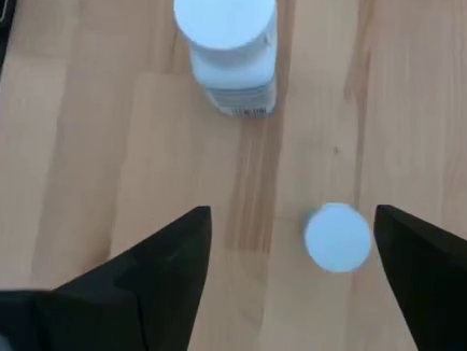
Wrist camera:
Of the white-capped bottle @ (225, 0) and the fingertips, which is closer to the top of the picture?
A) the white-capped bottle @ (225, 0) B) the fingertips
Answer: A
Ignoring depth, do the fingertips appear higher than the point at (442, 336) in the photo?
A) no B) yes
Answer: B
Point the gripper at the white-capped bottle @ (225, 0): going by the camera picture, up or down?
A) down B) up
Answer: B
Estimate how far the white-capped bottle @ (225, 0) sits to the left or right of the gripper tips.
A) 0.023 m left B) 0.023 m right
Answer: A
